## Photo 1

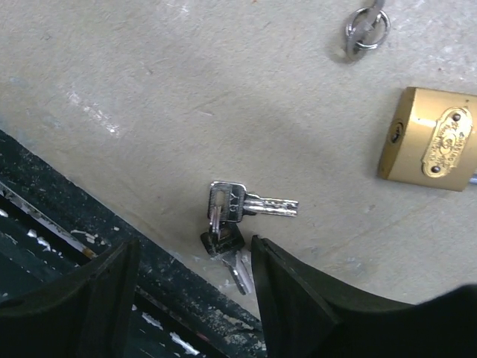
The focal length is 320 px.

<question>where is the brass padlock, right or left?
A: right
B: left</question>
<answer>A</answer>
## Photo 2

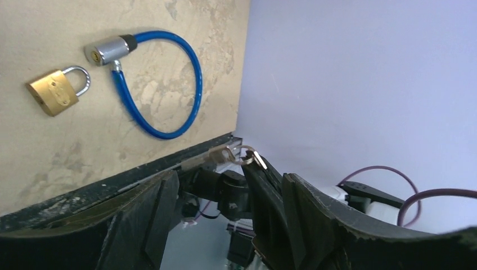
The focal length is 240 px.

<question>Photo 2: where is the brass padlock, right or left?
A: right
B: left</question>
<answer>B</answer>
